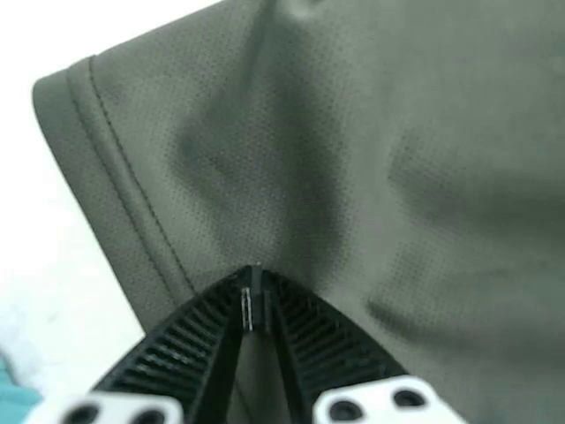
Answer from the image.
What's the depth to the spot at (221, 288) (cm)? Number only. 11.3
What's the depth of the spot at (482, 348) in this frame (cm)? Number only. 13.4
Looking at this photo, what's the depth of the spot at (151, 73) (cm)? Number only. 11.8
How far apart, point to point, are the spot at (221, 288) and the spot at (59, 187) (cm)? Number only. 6.2
Where along the depth axis is the spot at (168, 89), counting from the camera (cm)? Number only. 11.9
In this picture, how far from the camera is the spot at (316, 255) (cm)? Number only. 12.4
